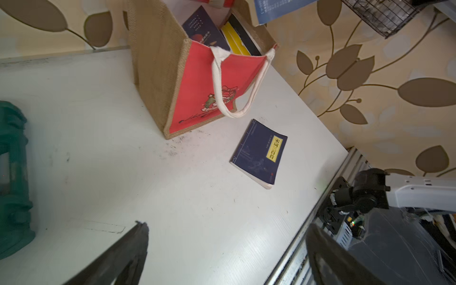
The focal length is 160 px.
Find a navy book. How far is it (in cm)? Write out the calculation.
Position in the image: (257, 156)
Endpoints: (239, 143), (278, 163)
Size in the image = √((278 − 239)² + (163 − 143)²) = 44 px
Real size ≈ 12.9 cm
Distance = focal length × real size / size in the image = 160 × 12.9 / 44 = 46.9 cm
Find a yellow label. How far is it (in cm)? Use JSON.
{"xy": [274, 147], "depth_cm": 50.1}
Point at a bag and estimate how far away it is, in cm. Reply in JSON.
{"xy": [187, 95], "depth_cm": 31.5}
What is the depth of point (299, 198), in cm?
46.5
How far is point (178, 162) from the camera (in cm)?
39.1
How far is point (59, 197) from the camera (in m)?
0.290
